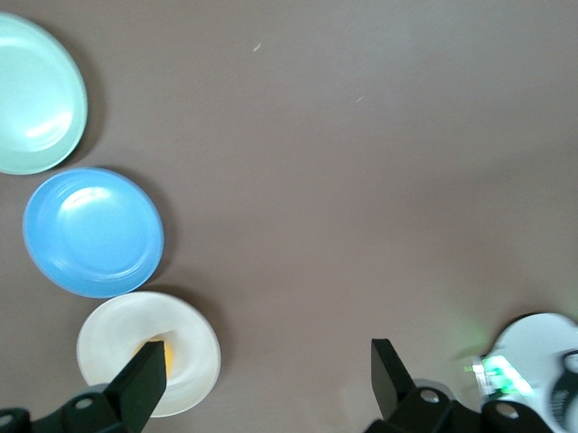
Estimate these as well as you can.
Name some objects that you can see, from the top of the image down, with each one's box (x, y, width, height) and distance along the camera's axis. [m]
mint green plate: [0, 13, 88, 162]; 0.479 m
blue plate: [23, 168, 140, 130]; 0.528 m
white plate: [77, 292, 143, 126]; 0.564 m

